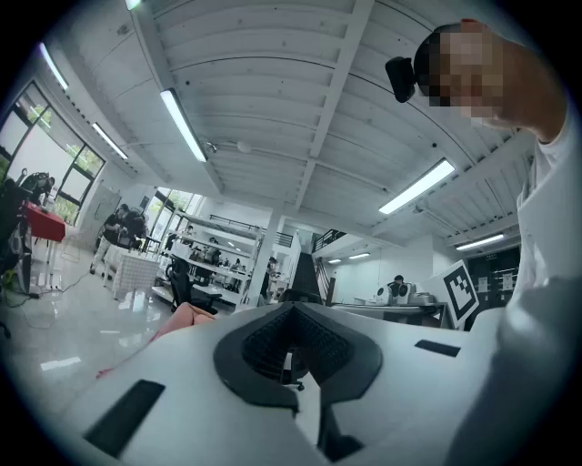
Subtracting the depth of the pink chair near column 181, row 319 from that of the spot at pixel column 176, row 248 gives 1.78 m.
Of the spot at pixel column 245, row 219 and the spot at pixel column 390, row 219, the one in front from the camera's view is the spot at pixel column 390, row 219.
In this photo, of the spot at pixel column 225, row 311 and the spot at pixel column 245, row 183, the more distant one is the spot at pixel column 245, row 183.
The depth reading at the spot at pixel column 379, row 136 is 1.24 m.
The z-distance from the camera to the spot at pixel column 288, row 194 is 2.91 m.
